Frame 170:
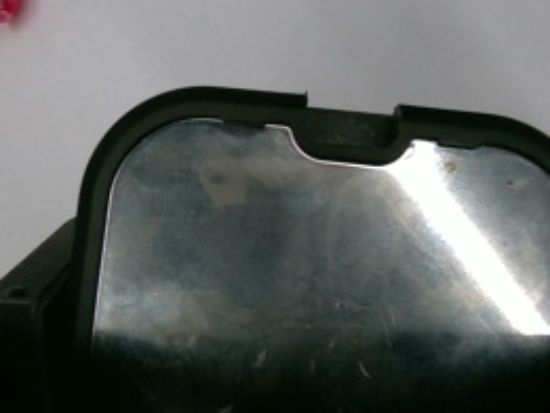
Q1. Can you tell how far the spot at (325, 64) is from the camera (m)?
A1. 0.188 meters.

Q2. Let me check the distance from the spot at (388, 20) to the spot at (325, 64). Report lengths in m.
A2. 0.032 meters.

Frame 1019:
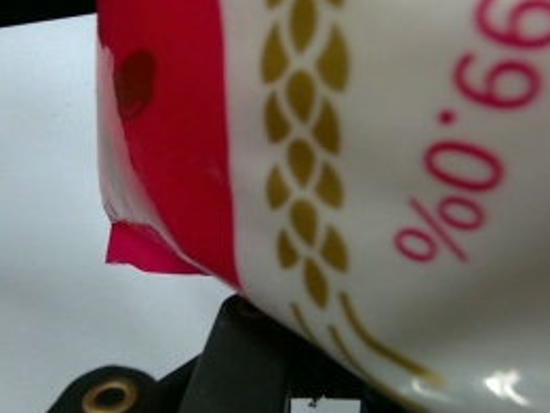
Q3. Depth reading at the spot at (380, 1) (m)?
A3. 0.043 meters.

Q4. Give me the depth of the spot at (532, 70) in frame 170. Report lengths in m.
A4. 0.189 meters.

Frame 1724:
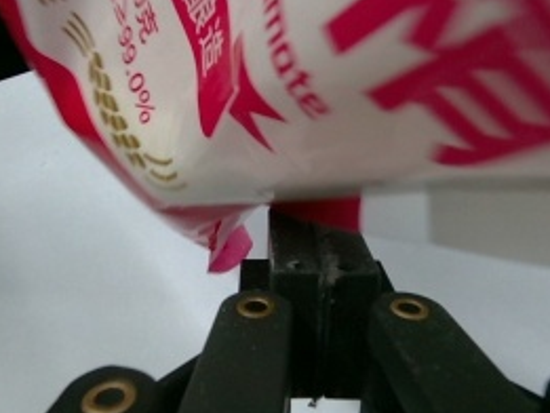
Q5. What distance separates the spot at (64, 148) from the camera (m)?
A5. 0.298 meters.

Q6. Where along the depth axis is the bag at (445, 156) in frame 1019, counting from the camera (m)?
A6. 0.046 meters.

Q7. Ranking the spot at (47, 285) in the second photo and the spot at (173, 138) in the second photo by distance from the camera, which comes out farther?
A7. The spot at (47, 285) in the second photo.

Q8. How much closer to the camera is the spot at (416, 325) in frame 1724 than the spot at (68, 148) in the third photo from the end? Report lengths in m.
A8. 0.115 meters.

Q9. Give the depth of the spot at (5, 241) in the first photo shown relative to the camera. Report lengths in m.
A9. 0.179 meters.

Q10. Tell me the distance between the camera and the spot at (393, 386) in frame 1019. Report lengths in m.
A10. 0.061 meters.

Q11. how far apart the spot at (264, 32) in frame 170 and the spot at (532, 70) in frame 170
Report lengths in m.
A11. 0.111 meters.

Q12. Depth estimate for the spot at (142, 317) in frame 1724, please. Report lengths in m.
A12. 0.198 meters.

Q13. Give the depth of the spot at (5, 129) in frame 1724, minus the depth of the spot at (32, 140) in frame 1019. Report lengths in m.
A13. 0.053 meters.

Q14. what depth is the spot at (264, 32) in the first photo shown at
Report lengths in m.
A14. 0.188 meters.

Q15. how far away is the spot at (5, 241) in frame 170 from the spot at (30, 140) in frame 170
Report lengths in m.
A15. 0.042 meters.

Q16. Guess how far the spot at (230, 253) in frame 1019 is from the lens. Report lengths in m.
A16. 0.067 meters.

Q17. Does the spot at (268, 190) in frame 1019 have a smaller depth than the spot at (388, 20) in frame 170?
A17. Yes.

